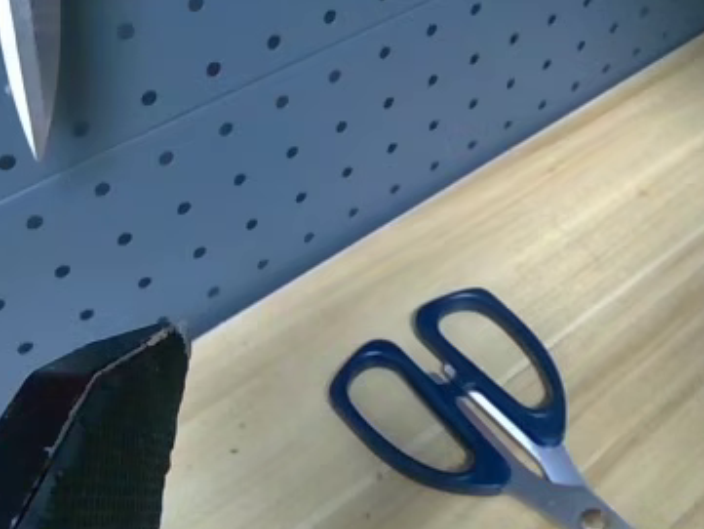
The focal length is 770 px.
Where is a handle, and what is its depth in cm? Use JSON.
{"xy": [488, 473], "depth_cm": 27.1}
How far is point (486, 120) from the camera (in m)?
0.378
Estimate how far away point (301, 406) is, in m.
0.306
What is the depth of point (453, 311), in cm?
32.4
